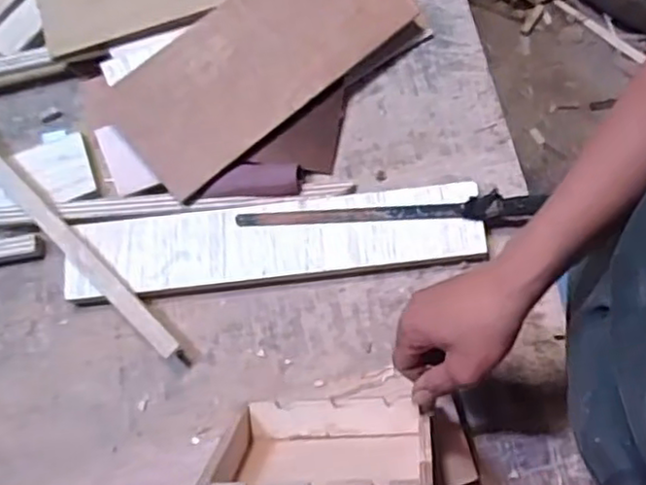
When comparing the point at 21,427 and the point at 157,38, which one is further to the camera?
the point at 157,38

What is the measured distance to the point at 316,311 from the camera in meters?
0.644

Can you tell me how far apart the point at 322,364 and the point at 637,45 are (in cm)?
131.9

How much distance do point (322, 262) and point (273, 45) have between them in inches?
9.23

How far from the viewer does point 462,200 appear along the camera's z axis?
63.2cm

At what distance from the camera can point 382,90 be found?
2.355 ft

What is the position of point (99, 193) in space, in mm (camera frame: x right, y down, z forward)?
(-222, -48, 713)

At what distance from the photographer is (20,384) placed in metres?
0.667

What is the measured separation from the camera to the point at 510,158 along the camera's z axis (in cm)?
66.7

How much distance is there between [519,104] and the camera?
5.183ft

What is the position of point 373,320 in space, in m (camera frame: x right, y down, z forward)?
(0.050, 0.074, 0.631)

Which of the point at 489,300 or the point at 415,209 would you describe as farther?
the point at 415,209

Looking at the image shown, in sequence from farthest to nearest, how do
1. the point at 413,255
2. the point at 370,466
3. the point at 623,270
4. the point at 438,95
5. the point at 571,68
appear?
the point at 571,68, the point at 438,95, the point at 413,255, the point at 370,466, the point at 623,270

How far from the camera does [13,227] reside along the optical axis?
0.703 metres

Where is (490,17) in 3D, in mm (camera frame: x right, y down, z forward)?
(417, -557, 1637)

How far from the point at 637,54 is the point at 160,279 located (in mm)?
1338

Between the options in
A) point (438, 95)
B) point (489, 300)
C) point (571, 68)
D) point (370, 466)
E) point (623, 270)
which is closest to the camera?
point (623, 270)

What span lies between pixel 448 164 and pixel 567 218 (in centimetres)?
26.0

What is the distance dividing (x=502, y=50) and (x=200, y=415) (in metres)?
1.296

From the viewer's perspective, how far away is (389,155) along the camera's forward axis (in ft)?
2.268

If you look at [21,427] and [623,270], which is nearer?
[623,270]

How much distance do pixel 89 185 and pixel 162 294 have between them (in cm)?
14.6

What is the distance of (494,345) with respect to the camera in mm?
448
